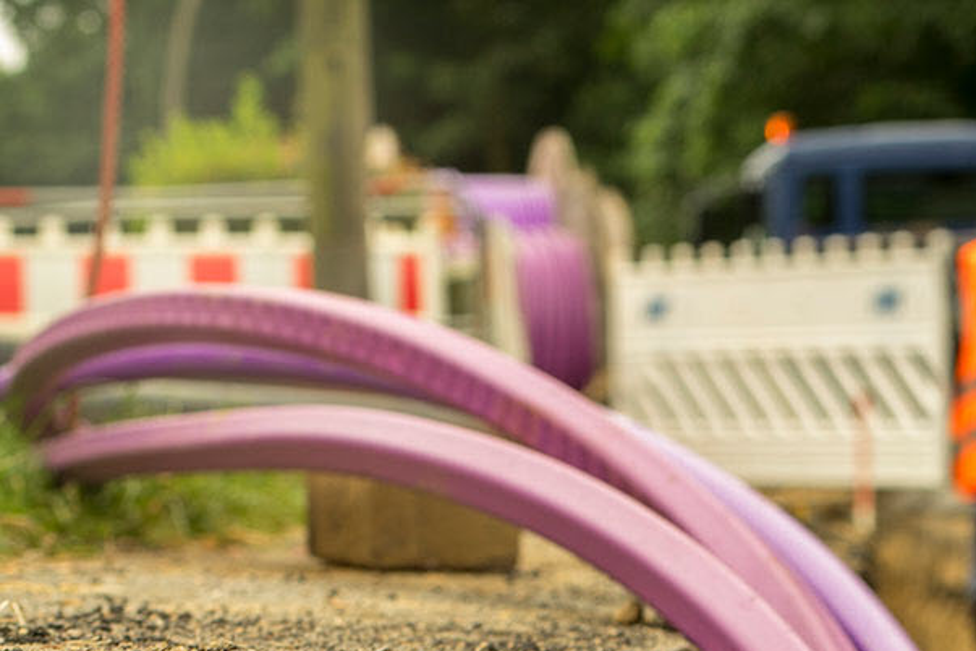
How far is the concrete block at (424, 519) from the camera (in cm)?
611.1
